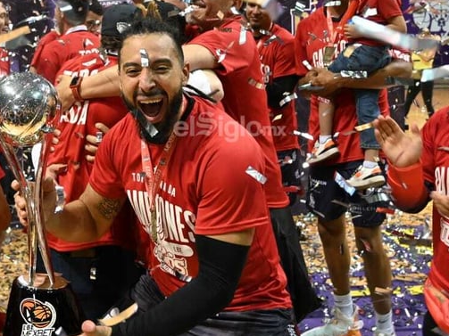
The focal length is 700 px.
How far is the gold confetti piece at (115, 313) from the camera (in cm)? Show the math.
Endpoints: (98, 323), (137, 306)
True size ≈ 15.2 cm
Apparent size = sqrt((137 - 98)^2 + (323 - 306)^2) = 43 px
Distance = focal length * true size / apparent size = 700 * 15.2 / 43 = 247.4 cm
